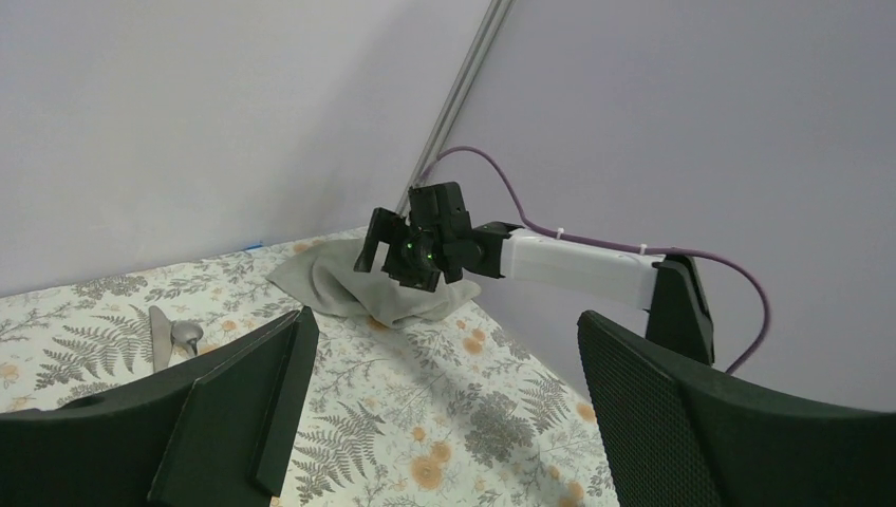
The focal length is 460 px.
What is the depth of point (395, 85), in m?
0.79
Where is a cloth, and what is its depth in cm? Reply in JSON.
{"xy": [315, 277], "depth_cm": 78.5}
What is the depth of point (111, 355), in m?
0.53
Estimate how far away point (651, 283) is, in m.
0.47
